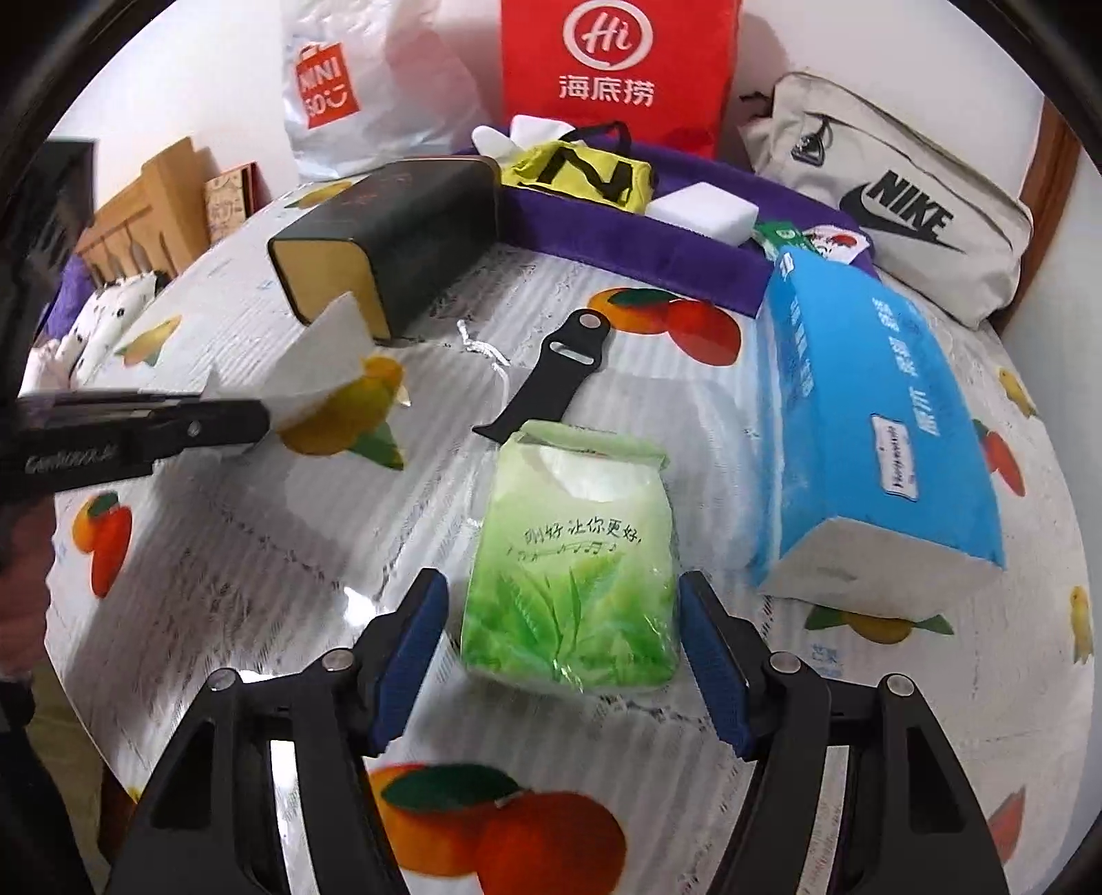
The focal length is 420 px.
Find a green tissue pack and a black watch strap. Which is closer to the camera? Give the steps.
Green tissue pack: pixel (572, 565), depth ≈ 10.8 cm
Black watch strap: pixel (552, 379), depth ≈ 17.8 cm
Comparison: 10.8 < 17.8
Closer to the camera: green tissue pack
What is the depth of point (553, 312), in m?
0.21
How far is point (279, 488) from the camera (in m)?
0.14
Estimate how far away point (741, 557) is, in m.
0.14
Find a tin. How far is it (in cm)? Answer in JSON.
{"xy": [407, 228], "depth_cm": 16.3}
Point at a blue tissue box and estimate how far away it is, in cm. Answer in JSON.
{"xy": [875, 427], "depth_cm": 9.9}
